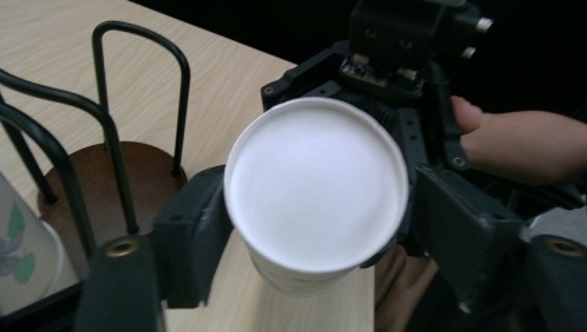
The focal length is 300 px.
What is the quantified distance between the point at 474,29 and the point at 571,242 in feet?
0.411

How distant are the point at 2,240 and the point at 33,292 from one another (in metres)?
0.037

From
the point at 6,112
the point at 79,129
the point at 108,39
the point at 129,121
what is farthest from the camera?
the point at 108,39

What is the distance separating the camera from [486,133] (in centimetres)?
32.3

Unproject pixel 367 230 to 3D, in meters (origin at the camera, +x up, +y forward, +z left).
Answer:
(-0.020, 0.092, -0.023)

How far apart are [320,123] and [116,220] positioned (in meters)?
0.203

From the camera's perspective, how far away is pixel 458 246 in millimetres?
74

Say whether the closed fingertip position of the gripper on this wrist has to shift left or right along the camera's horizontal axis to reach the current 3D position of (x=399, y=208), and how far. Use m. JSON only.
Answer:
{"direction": "right", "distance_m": 0.023}

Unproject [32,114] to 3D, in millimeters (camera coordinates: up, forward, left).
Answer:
(50, 285, 250)

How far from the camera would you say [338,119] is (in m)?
0.091

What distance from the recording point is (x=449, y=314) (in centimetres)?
31.4

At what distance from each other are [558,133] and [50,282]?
0.457 m

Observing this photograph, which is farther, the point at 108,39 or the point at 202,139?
the point at 108,39

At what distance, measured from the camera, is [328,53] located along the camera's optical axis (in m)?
0.186

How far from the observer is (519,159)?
331mm

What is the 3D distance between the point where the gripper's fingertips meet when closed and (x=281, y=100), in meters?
0.076

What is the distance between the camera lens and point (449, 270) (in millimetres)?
78

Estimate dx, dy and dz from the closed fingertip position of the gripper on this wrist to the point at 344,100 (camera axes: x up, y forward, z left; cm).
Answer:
(4.5, 5.9, -1.9)

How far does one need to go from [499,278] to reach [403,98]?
0.119 metres

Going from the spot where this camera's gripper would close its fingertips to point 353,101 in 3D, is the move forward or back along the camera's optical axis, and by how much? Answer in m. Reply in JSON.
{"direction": "forward", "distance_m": 0.060}

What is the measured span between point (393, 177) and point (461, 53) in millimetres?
114

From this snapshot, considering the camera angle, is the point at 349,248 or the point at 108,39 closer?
the point at 349,248

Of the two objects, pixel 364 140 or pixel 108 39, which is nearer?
pixel 364 140

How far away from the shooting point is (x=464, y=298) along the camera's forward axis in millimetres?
71

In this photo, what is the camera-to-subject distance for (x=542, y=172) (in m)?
0.337

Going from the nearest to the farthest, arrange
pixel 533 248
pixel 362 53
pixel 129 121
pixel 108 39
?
pixel 533 248 < pixel 362 53 < pixel 129 121 < pixel 108 39

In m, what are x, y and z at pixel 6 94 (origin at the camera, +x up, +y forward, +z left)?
(0.070, 0.291, 0.281)
